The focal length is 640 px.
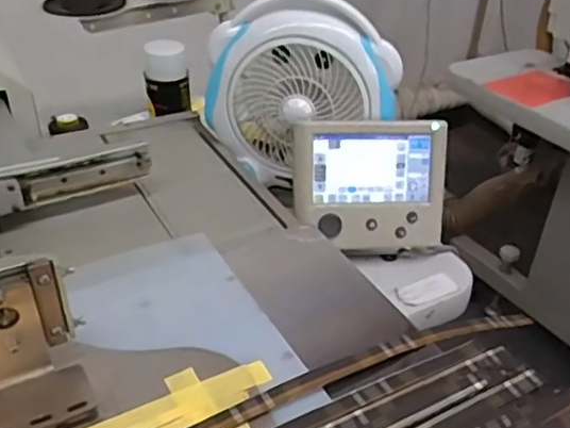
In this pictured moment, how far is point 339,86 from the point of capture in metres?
0.828

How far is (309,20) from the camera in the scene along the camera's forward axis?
0.809 m

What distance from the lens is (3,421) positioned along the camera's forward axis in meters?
0.461

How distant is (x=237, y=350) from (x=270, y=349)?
0.029 meters

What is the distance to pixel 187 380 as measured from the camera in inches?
20.23

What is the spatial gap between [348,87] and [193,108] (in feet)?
0.979

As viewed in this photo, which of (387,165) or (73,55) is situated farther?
(73,55)

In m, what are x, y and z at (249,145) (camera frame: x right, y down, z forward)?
(-0.048, -0.094, 0.891)

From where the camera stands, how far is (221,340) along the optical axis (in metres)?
0.565

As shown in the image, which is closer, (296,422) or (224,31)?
(296,422)

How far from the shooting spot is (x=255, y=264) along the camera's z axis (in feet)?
2.124

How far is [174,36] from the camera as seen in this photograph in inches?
38.57

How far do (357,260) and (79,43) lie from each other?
20.80 inches

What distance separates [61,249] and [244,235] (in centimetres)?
18.9

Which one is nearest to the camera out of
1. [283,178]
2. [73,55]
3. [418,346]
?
[418,346]

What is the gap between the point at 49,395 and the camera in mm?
484

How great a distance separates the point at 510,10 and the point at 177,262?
7.384 ft

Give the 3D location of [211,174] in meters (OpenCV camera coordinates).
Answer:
(-0.091, -0.049, 0.804)

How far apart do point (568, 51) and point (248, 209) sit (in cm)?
121.3

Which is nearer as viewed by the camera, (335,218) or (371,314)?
(371,314)

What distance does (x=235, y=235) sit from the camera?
70.5cm

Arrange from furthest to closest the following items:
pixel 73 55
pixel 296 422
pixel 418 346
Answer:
pixel 73 55 > pixel 418 346 > pixel 296 422

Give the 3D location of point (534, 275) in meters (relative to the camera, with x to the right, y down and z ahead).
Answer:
(0.683, 0.167, 1.696)
